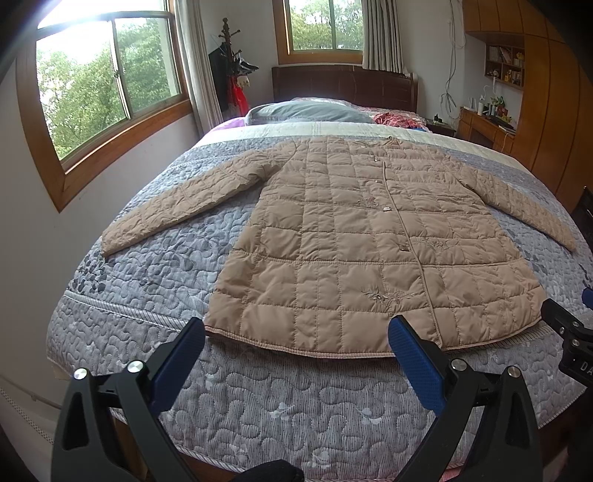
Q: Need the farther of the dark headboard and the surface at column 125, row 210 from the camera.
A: The dark headboard sits farther back.
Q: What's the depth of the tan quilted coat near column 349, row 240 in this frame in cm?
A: Close to 28.6 centimeters.
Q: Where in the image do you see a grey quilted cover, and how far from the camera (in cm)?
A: column 281, row 408, 17.5 centimeters
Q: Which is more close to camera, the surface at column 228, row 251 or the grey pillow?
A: Looks like the surface at column 228, row 251.
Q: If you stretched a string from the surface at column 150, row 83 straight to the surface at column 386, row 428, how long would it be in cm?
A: About 209.5 centimeters, straight-line.
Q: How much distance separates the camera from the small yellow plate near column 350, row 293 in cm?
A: No small yellow plate in view, so I can't say.
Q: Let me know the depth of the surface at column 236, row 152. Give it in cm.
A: It's about 57.9 centimeters away.
